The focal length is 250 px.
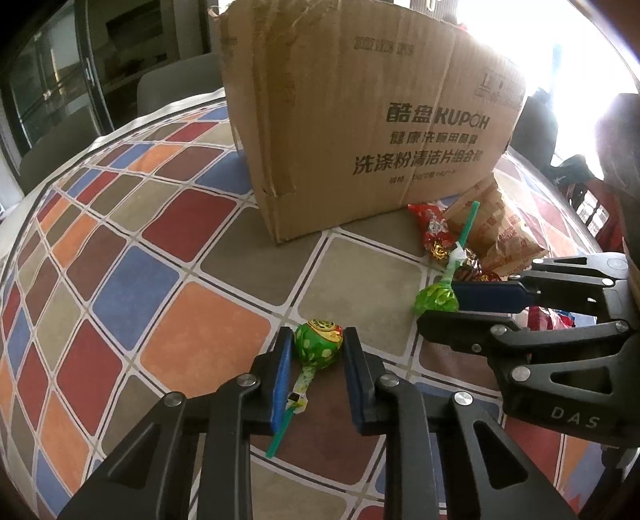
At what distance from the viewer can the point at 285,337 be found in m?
0.109

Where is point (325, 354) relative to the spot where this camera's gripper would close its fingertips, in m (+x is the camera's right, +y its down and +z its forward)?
(0.004, 0.003, -0.023)

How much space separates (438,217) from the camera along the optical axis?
0.559ft

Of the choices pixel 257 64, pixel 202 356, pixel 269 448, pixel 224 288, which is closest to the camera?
pixel 257 64

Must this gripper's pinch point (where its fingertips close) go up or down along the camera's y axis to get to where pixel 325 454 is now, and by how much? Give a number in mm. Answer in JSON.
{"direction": "down", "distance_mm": 55}

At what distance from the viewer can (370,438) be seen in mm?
102

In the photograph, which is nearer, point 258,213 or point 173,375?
point 173,375

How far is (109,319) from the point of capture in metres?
0.129

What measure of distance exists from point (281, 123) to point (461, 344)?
0.125 m

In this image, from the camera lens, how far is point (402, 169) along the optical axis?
0.478 ft

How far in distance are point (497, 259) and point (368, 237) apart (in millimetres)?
97

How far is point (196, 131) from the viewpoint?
288 millimetres

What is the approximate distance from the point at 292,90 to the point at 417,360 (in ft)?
0.482

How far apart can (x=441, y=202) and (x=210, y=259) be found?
0.657 ft

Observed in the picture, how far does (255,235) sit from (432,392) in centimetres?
15.4

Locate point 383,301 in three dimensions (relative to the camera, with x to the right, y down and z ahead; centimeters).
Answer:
(4.0, 1.8, 14.5)

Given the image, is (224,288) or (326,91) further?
(224,288)

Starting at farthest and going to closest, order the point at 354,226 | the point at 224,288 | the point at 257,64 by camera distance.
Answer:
1. the point at 354,226
2. the point at 224,288
3. the point at 257,64

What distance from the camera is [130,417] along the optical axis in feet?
0.315

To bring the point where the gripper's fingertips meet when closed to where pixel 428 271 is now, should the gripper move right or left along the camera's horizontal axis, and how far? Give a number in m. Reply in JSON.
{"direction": "right", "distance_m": 0.077}

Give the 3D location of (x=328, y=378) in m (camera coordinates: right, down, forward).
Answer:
(0.006, 0.055, 0.119)

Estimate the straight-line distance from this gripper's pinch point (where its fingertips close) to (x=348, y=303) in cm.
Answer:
2.8

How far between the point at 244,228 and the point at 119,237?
0.128 metres

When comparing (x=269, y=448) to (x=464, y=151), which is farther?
(x=464, y=151)

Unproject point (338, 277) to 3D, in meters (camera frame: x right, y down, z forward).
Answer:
(0.013, 0.003, 0.153)

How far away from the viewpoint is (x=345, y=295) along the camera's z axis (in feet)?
0.481

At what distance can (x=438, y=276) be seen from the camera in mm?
156
